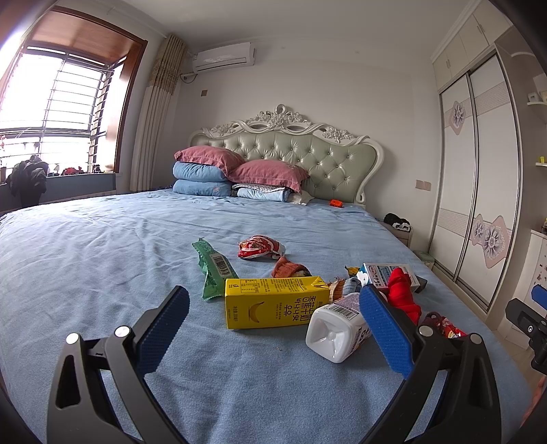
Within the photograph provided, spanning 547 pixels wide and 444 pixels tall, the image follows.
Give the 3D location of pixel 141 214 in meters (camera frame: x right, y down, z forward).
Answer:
(-0.547, -0.056, 0.741)

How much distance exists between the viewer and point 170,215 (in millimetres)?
789

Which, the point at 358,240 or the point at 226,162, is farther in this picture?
the point at 226,162

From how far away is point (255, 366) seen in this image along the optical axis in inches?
6.56

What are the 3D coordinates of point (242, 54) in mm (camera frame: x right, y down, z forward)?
(-377, -2049, 1833)

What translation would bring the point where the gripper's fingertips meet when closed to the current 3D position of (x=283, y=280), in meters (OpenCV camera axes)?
(0.011, 0.028, 0.119)

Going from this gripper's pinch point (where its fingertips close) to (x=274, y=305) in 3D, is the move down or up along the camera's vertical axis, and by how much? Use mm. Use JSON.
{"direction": "down", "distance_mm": 51}

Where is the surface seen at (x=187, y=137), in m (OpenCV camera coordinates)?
(-1.091, -1.148, 2.307)

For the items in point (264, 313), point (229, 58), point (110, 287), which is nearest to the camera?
point (264, 313)

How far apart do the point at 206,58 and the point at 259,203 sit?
2152 millimetres

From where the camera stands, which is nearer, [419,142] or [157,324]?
[157,324]

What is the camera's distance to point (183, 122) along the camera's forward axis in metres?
2.289

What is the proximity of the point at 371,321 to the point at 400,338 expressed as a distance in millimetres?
30

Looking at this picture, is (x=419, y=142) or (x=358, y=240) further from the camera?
(x=419, y=142)

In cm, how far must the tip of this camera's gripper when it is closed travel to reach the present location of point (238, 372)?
10.5

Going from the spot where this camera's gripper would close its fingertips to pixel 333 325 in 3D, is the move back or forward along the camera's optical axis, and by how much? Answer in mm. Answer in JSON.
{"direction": "forward", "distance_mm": 46}

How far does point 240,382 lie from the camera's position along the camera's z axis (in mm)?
146

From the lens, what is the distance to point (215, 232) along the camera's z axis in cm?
63.9

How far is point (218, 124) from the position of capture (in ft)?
7.197

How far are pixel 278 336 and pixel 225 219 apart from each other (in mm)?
645

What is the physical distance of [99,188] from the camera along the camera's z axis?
4.931ft

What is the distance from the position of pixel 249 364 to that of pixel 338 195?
1.930m

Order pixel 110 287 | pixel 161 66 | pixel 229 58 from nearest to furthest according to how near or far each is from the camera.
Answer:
pixel 110 287 < pixel 161 66 < pixel 229 58

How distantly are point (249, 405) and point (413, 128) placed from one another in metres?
2.487

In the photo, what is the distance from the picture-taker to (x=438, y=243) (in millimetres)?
1699

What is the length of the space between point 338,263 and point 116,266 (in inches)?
18.78

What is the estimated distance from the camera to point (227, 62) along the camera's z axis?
1938 millimetres
